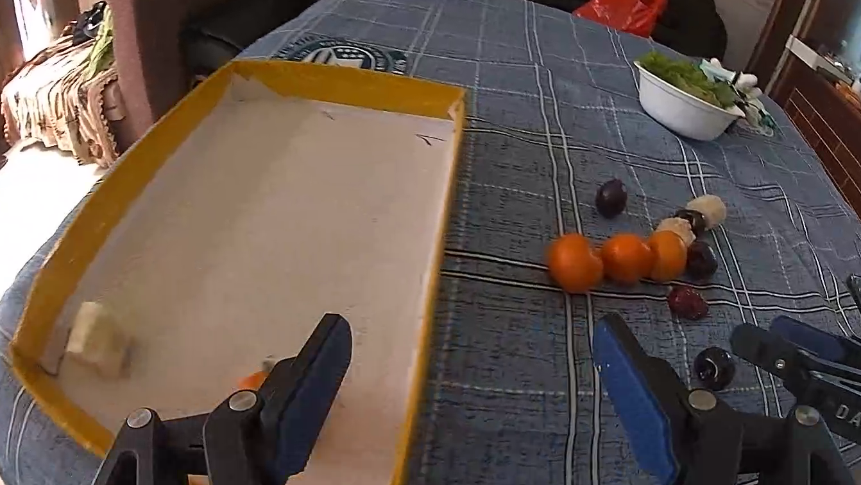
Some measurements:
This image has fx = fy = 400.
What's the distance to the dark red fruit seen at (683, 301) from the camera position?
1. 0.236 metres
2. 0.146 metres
1
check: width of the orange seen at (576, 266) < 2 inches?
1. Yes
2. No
1
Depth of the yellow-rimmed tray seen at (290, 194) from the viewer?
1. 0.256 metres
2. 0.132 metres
1
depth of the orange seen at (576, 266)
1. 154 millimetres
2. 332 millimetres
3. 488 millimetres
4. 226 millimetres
4
